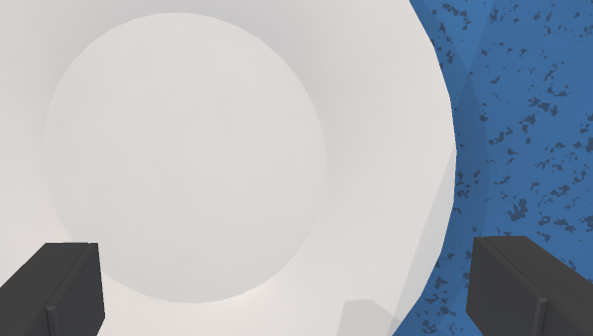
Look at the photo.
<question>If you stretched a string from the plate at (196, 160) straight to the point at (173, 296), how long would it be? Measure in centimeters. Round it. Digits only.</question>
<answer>5</answer>
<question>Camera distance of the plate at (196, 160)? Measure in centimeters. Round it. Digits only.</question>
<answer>19</answer>
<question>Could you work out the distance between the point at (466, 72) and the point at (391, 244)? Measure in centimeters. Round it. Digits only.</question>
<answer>6</answer>
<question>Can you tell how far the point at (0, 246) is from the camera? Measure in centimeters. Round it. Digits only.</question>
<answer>19</answer>
